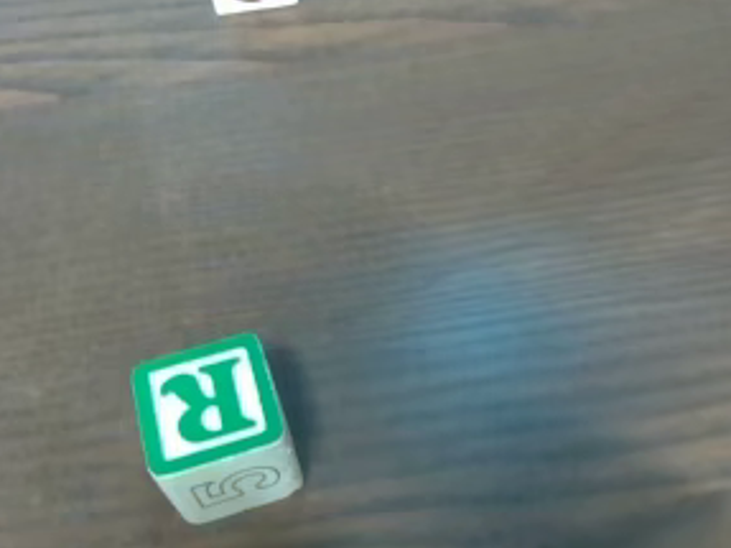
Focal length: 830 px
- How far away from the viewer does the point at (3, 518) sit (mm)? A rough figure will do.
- 206mm
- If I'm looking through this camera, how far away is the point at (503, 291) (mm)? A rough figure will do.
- 234mm
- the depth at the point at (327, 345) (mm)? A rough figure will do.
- 228mm
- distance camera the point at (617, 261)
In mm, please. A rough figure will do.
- 237mm
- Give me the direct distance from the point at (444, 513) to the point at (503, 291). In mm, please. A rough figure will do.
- 68mm
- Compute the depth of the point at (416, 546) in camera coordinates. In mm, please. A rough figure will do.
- 193mm
